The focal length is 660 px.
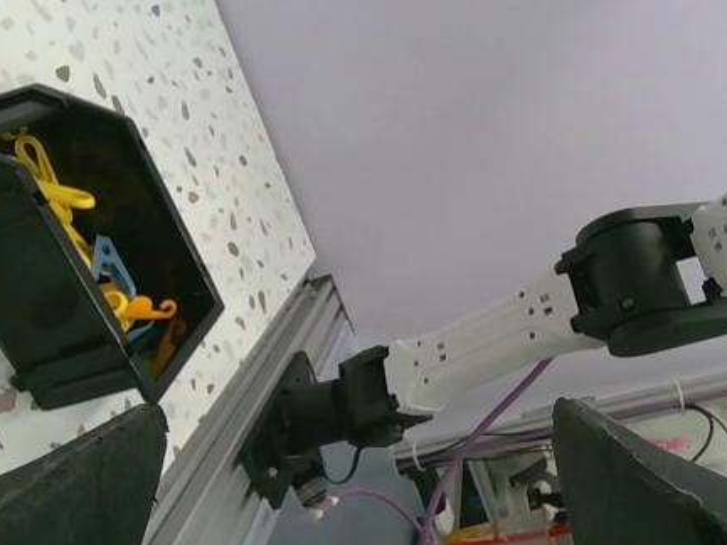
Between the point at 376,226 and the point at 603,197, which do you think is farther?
the point at 376,226

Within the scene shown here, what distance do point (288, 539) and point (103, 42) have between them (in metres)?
0.471

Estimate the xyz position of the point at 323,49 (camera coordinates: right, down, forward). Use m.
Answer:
(-0.049, -0.278, 0.831)

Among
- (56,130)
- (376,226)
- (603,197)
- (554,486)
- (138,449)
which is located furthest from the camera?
(554,486)

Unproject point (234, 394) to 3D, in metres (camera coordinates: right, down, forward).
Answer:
(-0.117, 0.112, 0.603)

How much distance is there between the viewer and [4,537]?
0.281ft

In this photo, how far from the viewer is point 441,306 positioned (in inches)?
36.43

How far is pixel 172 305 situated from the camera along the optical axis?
459 millimetres

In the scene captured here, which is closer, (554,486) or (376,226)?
(376,226)

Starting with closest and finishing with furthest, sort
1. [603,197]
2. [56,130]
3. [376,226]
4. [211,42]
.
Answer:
[56,130] → [211,42] → [603,197] → [376,226]

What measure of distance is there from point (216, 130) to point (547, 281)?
41.7 centimetres

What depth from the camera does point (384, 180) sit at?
87.5 centimetres

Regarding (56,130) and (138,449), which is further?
(56,130)

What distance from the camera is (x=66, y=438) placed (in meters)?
0.400

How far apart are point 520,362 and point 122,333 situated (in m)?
0.292

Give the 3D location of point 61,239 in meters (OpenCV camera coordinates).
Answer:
(-0.149, -0.016, 0.332)

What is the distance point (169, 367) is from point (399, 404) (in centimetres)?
24.5

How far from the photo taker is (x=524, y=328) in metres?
0.489

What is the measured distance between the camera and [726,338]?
857 millimetres

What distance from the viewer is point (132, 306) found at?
42.8cm

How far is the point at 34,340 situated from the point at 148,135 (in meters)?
0.276

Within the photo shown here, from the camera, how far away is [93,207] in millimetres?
445

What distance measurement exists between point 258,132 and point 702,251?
0.568 m
